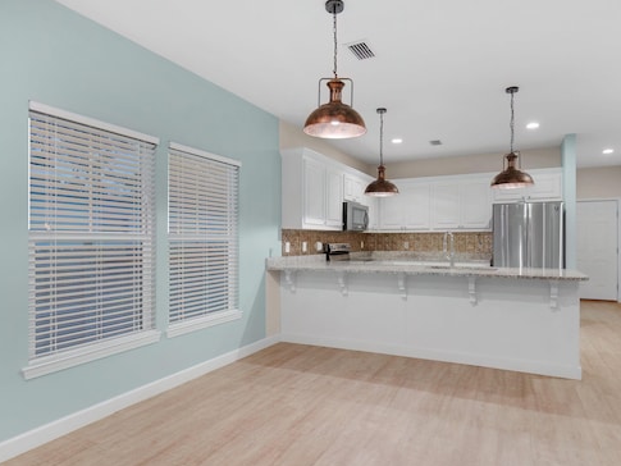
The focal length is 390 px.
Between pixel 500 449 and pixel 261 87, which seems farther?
pixel 261 87

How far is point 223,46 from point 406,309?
10.1 ft

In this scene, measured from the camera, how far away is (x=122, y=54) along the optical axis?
314 centimetres

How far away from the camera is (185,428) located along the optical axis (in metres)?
2.72

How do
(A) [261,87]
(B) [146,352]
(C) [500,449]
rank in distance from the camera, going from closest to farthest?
(C) [500,449], (B) [146,352], (A) [261,87]

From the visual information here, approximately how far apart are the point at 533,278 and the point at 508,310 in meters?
0.48

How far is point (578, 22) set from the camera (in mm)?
2668

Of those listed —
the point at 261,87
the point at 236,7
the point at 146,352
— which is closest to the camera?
the point at 236,7

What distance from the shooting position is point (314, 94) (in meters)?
4.17

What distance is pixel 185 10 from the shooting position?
9.10ft

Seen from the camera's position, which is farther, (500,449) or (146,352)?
(146,352)

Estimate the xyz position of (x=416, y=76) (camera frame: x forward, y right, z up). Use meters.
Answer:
(3.65, 1.00, 1.46)

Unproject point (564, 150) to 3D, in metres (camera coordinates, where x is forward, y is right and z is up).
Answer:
(5.60, 3.74, 1.21)

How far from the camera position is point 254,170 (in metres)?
4.52

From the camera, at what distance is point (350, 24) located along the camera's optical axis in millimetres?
2827

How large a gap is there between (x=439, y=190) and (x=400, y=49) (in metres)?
3.80

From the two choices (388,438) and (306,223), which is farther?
(306,223)

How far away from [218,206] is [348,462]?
269 cm

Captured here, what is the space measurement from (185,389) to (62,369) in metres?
1.03

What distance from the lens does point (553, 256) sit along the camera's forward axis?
5292 millimetres

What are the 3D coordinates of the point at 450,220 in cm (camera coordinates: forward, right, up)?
(645, 234, 20)

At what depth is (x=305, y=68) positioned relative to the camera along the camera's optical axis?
358 centimetres

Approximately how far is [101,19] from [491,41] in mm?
2857
